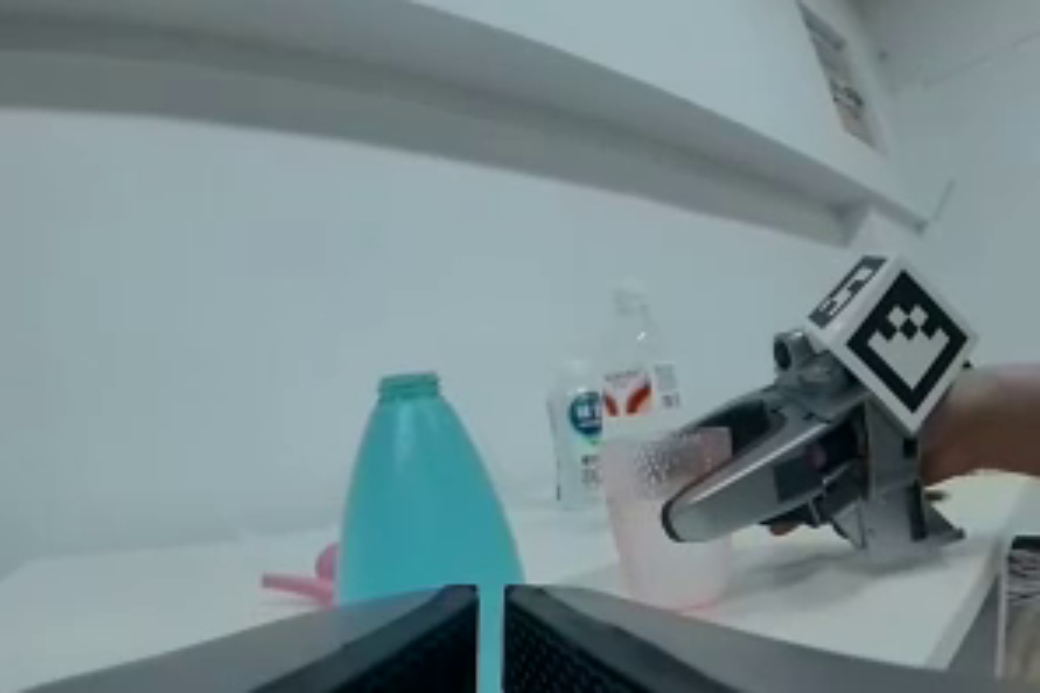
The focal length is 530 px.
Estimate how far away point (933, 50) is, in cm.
177.3
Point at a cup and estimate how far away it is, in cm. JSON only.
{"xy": [646, 467], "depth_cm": 26.4}
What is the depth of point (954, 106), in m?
1.729
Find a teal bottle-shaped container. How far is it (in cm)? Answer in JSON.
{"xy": [428, 523], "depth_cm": 16.6}
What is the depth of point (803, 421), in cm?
24.4
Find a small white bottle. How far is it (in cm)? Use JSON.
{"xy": [576, 404], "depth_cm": 56.3}
